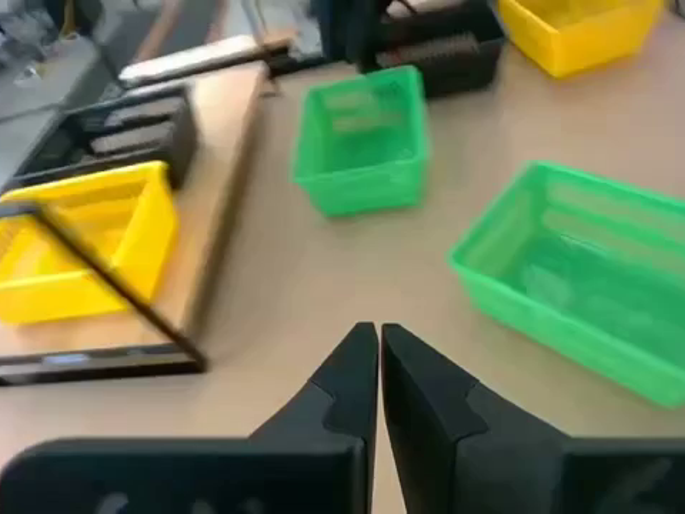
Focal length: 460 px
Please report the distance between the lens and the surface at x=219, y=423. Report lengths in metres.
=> About 0.337 m from the camera.
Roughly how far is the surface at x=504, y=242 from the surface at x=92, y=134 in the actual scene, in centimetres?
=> I'd say 50.1 cm.
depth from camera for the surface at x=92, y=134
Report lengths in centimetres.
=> The surface at x=92, y=134 sits about 56.4 cm away.
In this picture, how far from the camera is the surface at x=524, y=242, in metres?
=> It's roughly 0.371 m from the lens.
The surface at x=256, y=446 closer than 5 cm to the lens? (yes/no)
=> Yes
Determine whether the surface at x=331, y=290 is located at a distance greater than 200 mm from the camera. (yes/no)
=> Yes
